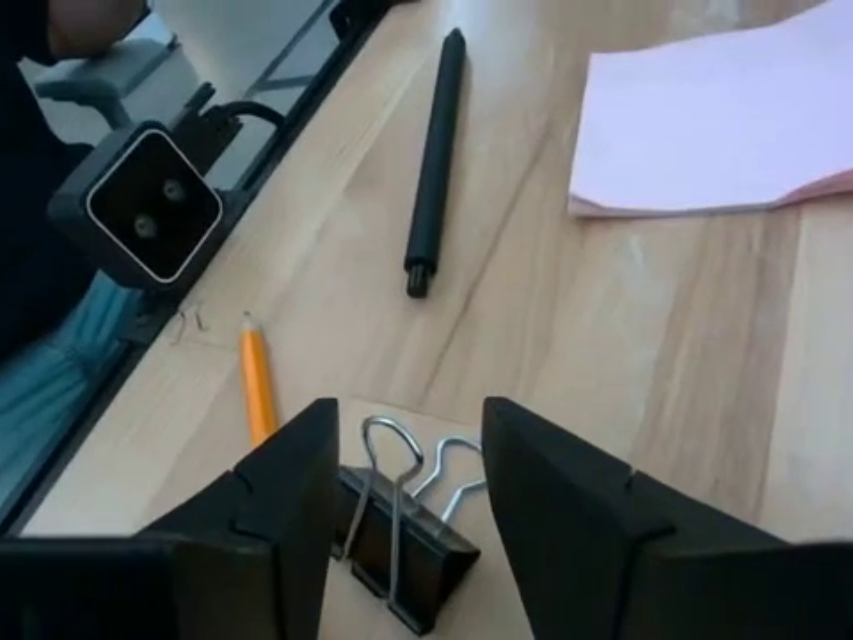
Operator: Tell me if the tool tip is pointed at the binder clip seen at (404, 536) with no more than 4 cm of miss. Reply YES or NO.
Robot: YES
